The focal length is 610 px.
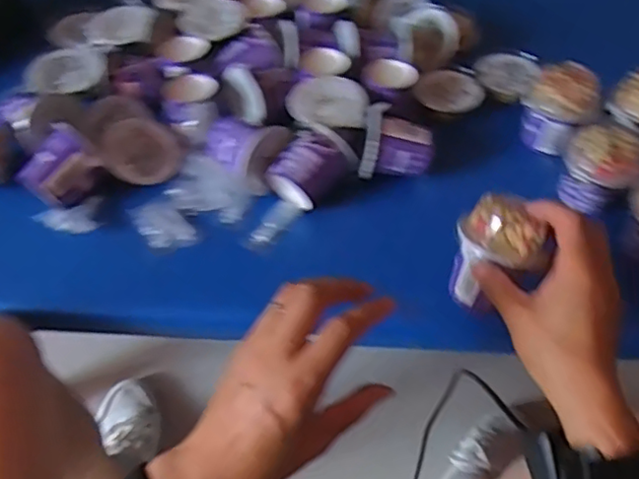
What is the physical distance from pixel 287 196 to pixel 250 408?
259 mm

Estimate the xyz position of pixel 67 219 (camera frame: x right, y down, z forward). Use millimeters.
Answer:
(-230, -18, 568)

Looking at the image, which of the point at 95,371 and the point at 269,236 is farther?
the point at 95,371

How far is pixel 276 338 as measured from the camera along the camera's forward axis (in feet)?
1.17

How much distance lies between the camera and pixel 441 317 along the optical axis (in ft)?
2.16

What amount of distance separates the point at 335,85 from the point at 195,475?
1.286ft

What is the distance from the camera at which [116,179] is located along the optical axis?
0.60 meters

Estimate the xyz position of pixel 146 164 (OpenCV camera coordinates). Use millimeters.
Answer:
(-167, -73, 599)

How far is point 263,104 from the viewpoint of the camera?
613mm

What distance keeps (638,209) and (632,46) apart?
558mm

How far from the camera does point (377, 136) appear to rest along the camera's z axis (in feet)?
1.84

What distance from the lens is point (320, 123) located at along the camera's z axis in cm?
56.6

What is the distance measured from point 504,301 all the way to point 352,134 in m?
0.25

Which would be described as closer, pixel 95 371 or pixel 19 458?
pixel 19 458

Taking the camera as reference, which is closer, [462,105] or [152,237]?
[152,237]

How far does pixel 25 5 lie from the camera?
820mm

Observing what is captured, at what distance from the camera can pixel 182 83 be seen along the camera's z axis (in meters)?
0.60

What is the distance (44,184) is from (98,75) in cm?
14.9

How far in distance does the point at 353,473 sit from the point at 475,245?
0.57m

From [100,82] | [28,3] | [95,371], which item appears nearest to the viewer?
[100,82]

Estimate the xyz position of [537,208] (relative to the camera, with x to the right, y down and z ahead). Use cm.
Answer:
(16.0, -2.3, 44.2)

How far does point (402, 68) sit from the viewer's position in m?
0.62

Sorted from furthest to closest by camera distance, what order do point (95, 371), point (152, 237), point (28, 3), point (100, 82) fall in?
point (95, 371) > point (28, 3) > point (100, 82) > point (152, 237)
